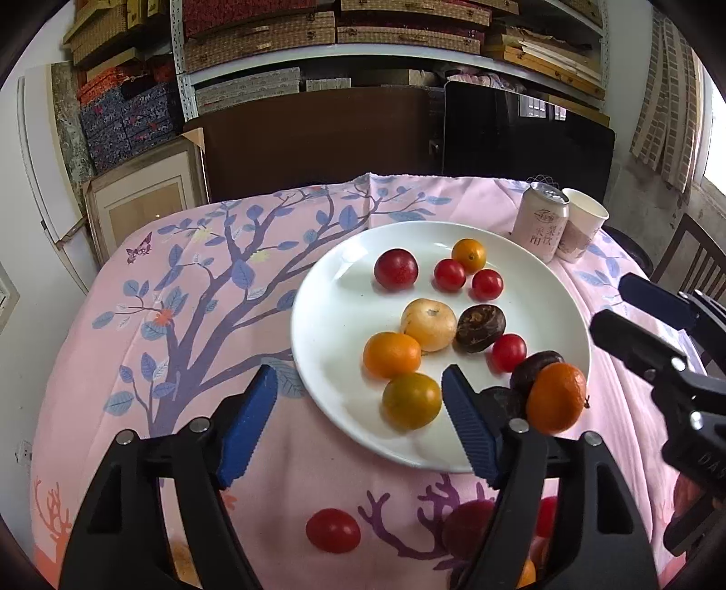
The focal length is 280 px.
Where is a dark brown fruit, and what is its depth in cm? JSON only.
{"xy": [480, 321], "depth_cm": 20.1}
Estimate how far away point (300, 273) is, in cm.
29.6
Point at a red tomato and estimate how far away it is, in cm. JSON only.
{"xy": [334, 530], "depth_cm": 11.1}
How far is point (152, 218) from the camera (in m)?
0.83
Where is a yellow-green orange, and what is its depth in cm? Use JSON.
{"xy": [412, 400], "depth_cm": 15.4}
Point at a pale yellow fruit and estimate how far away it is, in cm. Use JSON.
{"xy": [429, 320], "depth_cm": 19.7}
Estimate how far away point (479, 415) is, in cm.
7.9
